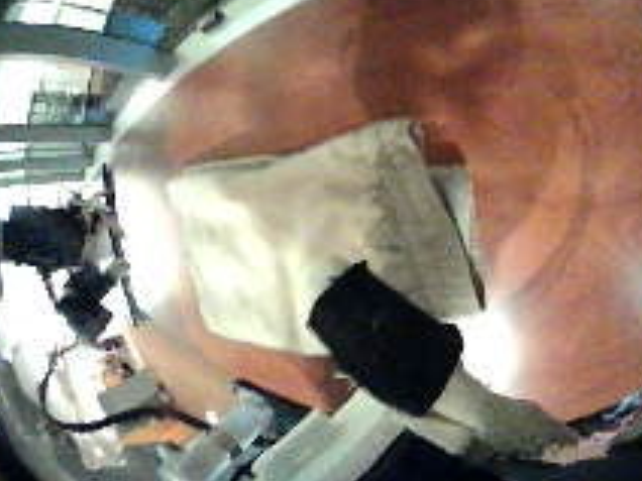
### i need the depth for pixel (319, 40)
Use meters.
0.195 m.

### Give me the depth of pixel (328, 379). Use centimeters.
32.0 cm.

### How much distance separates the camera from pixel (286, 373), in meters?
0.363 m.

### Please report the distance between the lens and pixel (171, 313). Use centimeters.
55.4 cm.

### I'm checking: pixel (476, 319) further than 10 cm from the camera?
Yes.

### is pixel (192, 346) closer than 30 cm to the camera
No.

